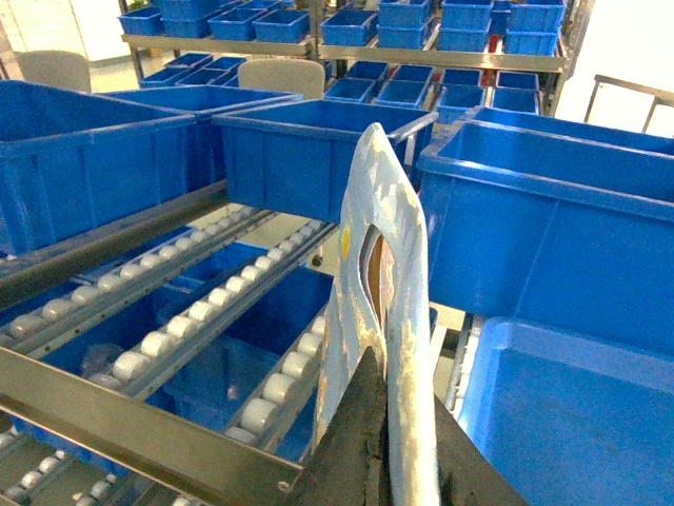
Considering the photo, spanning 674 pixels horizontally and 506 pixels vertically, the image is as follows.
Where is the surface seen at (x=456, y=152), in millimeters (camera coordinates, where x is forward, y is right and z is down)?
(633, 168, -163)

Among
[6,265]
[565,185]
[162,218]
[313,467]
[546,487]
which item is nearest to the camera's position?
[313,467]

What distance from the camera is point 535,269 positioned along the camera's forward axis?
1.419ft

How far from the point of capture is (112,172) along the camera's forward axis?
0.627 m

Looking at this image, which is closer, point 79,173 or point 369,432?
point 369,432

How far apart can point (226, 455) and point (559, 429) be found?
287 millimetres

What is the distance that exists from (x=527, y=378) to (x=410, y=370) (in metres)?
0.402

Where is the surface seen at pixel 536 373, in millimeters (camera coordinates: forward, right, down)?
(430, 197, 117)

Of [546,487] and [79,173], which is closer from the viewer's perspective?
[546,487]

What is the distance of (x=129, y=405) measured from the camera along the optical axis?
36.3 centimetres

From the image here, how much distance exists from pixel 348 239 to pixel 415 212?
6.5 cm

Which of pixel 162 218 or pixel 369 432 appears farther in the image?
pixel 162 218

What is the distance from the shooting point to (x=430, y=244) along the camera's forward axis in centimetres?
46.5

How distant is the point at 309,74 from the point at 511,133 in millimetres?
1077

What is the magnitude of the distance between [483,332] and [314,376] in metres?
0.188

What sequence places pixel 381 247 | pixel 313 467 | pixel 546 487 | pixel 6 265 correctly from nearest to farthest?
pixel 313 467 < pixel 381 247 < pixel 546 487 < pixel 6 265

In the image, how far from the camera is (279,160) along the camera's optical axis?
0.762 m

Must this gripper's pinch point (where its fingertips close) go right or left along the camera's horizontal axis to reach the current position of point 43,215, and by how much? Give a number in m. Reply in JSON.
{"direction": "left", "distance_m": 0.400}

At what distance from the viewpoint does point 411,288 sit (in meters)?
0.080

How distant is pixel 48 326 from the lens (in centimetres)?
52.7

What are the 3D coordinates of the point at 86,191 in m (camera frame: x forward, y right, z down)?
(0.591, -0.365, -0.098)

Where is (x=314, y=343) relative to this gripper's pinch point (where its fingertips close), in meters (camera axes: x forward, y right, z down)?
(0.305, -0.038, 0.057)

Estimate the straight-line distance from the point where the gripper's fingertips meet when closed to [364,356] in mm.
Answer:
16

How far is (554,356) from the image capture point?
0.450 meters

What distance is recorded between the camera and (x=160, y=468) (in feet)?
1.127

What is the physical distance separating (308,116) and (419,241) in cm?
88.7

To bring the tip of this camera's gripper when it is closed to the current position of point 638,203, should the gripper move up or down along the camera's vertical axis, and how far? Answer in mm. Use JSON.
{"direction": "up", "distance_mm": 74}
